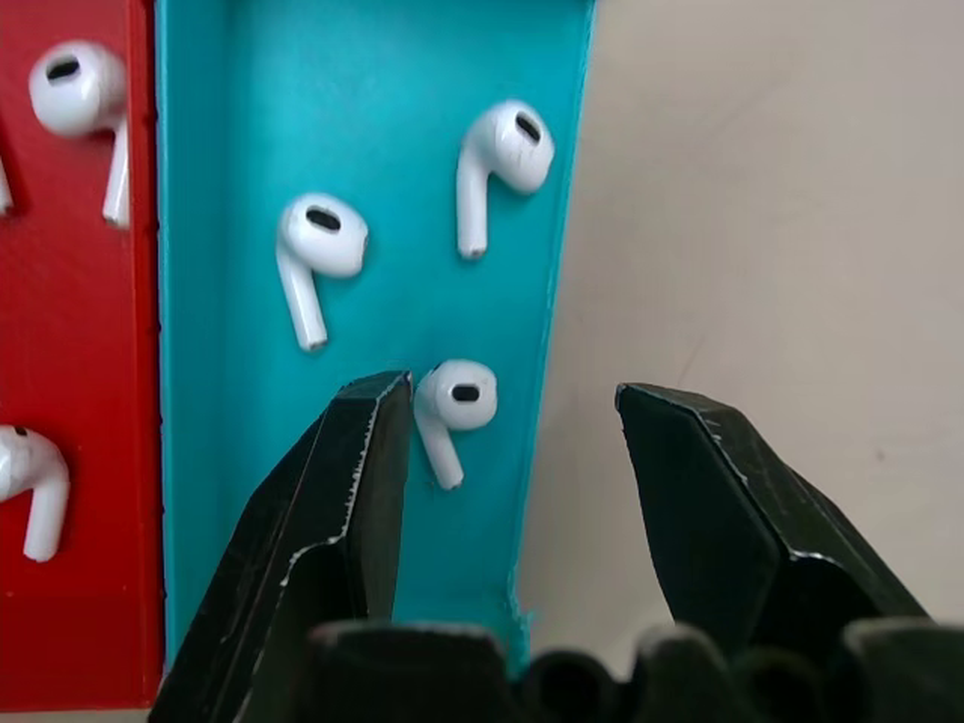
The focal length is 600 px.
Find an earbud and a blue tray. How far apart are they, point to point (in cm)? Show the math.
Earbud: pixel (79, 82), depth ≈ 10.5 cm
Blue tray: pixel (289, 98), depth ≈ 11.8 cm
Gap in the image plane ≈ 3.4 cm
Depth gap = 11.8 - 10.5 = 1.3 cm
Total distance = √(gap in the image plane² + depth gap²) = √(3.4² + 1.3²) = 3.6 cm
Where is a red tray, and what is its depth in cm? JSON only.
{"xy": [79, 279], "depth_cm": 12.1}
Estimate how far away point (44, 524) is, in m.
0.125
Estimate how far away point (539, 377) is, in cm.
13.8
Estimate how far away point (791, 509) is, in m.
0.065
